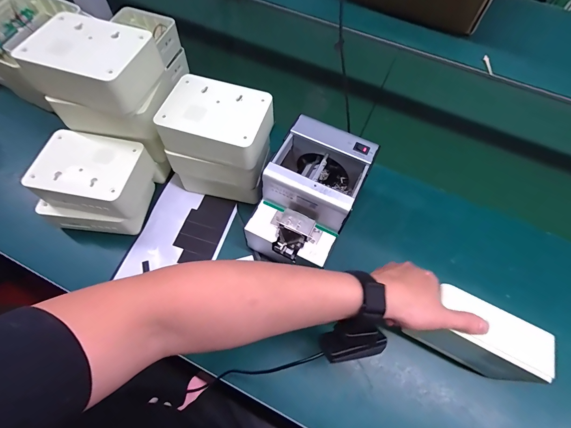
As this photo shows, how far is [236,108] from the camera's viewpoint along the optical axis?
39.7 cm

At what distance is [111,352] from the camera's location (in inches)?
8.65

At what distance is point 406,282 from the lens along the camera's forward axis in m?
0.333

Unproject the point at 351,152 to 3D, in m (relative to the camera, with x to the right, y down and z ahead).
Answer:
(0.092, -0.085, 0.398)

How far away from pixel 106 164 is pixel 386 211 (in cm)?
46.7

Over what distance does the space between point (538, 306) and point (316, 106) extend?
544mm

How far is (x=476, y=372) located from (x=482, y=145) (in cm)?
47.2

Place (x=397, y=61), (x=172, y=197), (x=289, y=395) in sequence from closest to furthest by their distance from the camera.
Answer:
(x=289, y=395)
(x=172, y=197)
(x=397, y=61)

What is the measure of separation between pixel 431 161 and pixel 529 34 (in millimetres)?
530

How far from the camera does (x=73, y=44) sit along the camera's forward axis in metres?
0.358

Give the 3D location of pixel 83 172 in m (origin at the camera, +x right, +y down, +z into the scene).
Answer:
(-0.283, -0.059, 0.405)

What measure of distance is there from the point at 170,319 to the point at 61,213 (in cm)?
31.3

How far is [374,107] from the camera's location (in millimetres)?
645

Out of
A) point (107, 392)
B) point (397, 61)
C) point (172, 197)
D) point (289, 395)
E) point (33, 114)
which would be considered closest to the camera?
point (107, 392)

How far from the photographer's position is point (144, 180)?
434 millimetres

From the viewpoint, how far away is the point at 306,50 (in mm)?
1022

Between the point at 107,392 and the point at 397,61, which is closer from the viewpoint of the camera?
the point at 107,392

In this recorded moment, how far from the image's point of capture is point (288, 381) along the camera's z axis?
41.3cm

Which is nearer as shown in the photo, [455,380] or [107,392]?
[107,392]

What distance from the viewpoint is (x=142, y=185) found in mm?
430

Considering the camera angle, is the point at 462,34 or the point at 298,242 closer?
the point at 298,242

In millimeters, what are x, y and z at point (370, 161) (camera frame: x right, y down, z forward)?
(115, -71, 393)

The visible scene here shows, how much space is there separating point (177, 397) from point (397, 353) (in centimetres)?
35.2
